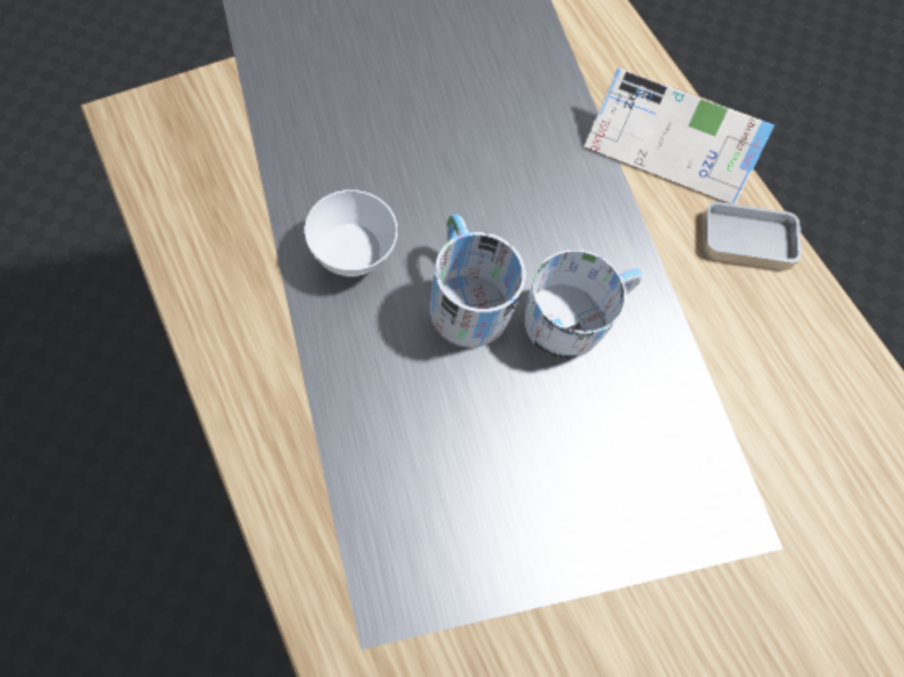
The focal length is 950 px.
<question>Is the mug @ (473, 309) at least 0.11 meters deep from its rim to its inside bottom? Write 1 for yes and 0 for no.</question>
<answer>0</answer>
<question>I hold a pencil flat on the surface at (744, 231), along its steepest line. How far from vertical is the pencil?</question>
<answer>roughly 90°</answer>
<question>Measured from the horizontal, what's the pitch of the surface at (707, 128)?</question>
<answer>roughly 47°</answer>
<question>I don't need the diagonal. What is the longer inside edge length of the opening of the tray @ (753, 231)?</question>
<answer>roughly 0.08 meters</answer>
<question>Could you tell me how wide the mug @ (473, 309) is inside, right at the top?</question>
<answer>roughly 0.07 meters</answer>
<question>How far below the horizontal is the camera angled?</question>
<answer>roughly 65°</answer>
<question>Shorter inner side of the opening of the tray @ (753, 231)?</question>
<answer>roughly 0.05 meters</answer>
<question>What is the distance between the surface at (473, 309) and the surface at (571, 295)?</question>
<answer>roughly 0.13 meters</answer>
